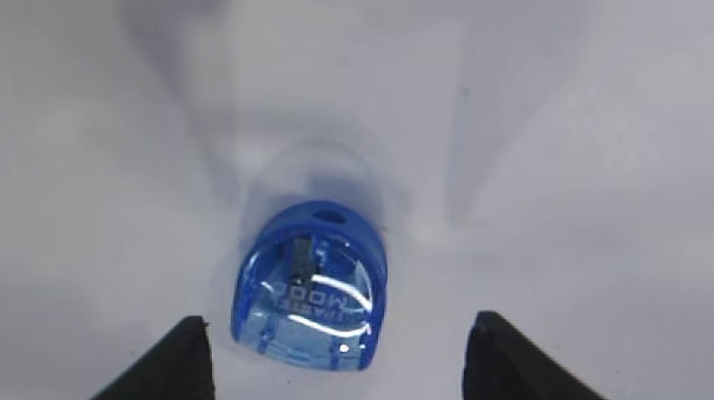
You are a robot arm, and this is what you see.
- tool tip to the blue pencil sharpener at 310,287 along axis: 0.6 inches.
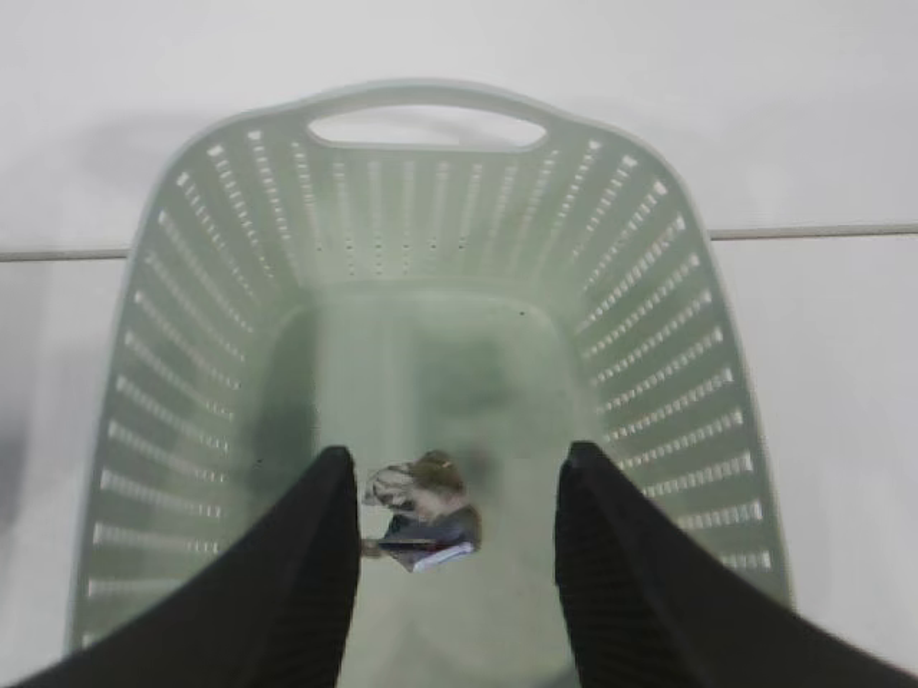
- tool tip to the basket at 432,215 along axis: 5.2 inches.
